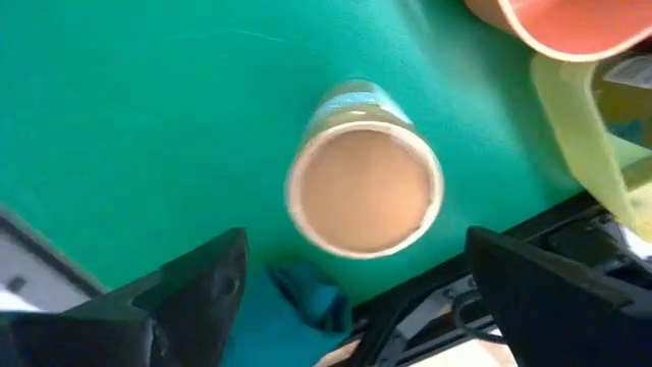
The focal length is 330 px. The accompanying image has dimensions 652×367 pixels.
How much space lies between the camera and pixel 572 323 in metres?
0.068

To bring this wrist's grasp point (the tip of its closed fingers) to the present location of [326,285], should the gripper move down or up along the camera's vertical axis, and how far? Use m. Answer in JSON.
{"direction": "down", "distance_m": 0.055}

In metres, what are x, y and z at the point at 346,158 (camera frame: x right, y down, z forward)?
(0.006, -0.010, 0.122)

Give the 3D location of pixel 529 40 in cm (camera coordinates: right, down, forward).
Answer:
(7.9, -5.8, 13.0)

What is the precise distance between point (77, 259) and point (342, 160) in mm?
281

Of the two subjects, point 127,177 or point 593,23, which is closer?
point 593,23

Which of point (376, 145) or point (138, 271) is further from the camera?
point (138, 271)

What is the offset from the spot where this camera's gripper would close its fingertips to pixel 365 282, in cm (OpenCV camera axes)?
(2.0, 6.5, 17.6)

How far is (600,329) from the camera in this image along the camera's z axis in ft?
0.203

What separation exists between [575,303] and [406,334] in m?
0.211

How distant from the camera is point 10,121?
0.766 feet

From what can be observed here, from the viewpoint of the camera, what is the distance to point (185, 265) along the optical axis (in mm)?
76

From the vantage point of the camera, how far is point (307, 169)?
12.4 centimetres

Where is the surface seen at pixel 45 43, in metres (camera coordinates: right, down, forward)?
(-0.183, -0.092, 0.211)

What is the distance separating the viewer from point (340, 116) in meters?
0.125

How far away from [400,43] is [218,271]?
0.592ft

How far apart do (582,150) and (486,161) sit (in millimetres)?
56

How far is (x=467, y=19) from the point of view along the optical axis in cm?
20.0

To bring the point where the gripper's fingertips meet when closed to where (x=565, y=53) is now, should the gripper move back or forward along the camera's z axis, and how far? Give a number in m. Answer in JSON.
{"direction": "forward", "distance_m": 0.023}

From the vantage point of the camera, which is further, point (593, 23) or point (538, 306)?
point (593, 23)

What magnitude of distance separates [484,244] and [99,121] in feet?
0.840

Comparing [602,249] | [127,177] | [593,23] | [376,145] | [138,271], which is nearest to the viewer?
[376,145]

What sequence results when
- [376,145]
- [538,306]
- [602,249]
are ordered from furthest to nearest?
1. [602,249]
2. [376,145]
3. [538,306]

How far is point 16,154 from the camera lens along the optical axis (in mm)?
244

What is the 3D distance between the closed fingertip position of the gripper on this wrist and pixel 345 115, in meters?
0.048

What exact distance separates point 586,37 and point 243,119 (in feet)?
0.629

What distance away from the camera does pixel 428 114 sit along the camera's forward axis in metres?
0.224
